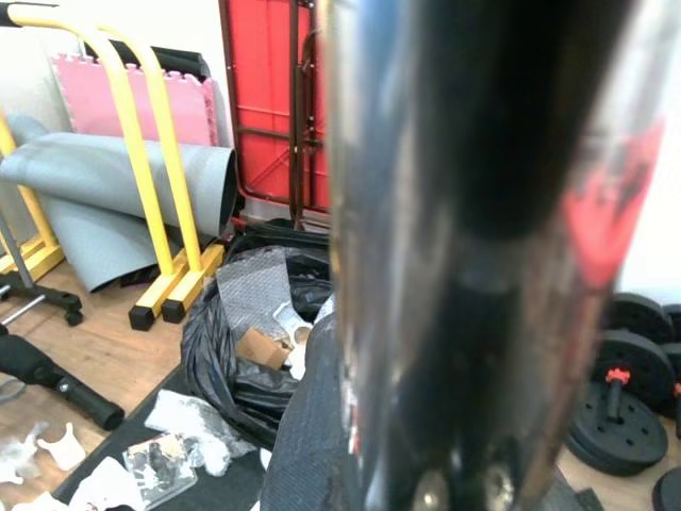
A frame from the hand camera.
How far is the spot at pixel (271,274) from me, looking through this camera? A rough figure will do. Write numbers in words.

Thirty-seven inches

How far are the spot at pixel (66,302) and the spot at pixel (271,274) from each other? A rough figure will do. Write numbers in words.

Twenty-four inches

Tell me how far into the scene the spot at pixel (261,119) sits, measured from the camera. A rough figure will do. Write numbers in words.

Forty-eight inches

What's the range from the camera to the spot at pixel (367,291)? A rough figure will do. Write numbers in words.

Three inches

